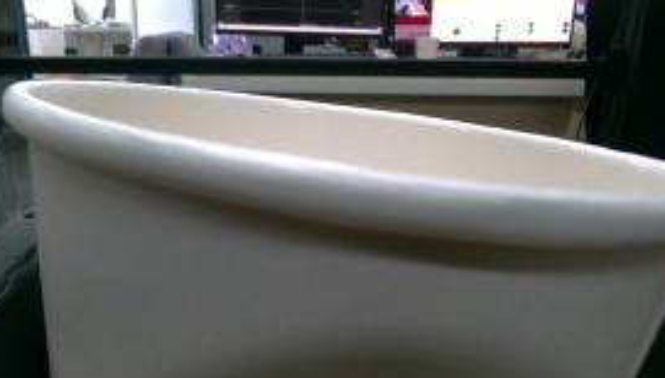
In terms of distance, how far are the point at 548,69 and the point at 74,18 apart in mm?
4215

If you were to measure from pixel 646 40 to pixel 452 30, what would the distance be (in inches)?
31.23

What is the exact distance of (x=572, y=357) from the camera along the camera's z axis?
0.055 m

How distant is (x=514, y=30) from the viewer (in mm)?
1922

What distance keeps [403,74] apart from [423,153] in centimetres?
115.7

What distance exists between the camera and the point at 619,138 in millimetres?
1320

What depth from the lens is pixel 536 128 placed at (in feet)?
5.575

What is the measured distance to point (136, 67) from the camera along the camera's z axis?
1122mm

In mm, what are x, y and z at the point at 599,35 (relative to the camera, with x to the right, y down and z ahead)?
(624, -362, 1341)

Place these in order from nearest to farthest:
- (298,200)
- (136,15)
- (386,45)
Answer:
(298,200) < (386,45) < (136,15)

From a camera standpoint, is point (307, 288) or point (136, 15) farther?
point (136, 15)

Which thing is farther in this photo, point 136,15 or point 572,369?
point 136,15

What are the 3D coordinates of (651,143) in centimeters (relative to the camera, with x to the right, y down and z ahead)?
(71.4, -10.2, 129.6)

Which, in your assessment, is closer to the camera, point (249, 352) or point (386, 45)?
point (249, 352)

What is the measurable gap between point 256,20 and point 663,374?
183.6 cm

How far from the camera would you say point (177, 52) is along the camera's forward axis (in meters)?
3.405

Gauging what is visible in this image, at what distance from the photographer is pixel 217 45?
1.792 meters

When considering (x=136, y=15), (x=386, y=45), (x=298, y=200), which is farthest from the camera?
(x=136, y=15)

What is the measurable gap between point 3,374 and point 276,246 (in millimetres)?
41

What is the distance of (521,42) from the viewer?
1926 mm

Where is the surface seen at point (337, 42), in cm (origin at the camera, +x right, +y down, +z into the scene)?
(1.1, -51.9, 191.6)

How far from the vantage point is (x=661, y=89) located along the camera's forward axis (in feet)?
4.156

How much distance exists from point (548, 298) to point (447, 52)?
79.54 inches
